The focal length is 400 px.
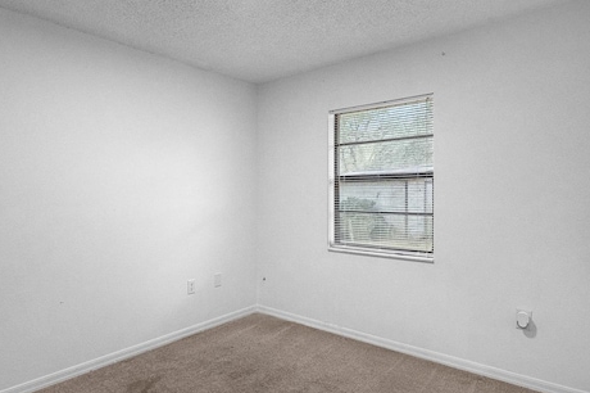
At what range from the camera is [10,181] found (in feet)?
7.95

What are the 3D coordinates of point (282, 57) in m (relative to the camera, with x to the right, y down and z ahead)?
(-0.12, -1.22, 3.50)

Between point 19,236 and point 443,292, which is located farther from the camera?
point 443,292

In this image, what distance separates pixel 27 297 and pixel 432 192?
3.00 meters

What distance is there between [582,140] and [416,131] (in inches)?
43.0

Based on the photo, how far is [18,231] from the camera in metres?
2.47

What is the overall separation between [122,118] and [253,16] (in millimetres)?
1295

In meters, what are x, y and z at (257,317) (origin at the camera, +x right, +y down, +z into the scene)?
(-0.40, 1.24, 4.12)

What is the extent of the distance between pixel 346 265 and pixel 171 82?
226cm

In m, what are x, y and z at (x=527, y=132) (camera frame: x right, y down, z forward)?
(1.52, -0.42, 2.80)

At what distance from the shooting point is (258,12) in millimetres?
2629

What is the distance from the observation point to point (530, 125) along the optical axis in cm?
279

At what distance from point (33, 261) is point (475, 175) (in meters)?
3.12

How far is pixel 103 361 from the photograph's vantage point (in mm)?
2919

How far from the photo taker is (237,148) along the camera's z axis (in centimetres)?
411

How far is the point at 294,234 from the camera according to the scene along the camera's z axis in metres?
4.05

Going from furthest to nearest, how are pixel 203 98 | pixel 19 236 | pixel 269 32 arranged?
pixel 203 98
pixel 269 32
pixel 19 236

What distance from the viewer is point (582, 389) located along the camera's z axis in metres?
2.64

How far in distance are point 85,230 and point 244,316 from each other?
194 centimetres

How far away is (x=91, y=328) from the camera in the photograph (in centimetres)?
287

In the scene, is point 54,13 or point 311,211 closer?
point 54,13

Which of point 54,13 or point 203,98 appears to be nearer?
point 54,13

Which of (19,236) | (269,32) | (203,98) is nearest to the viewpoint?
(19,236)
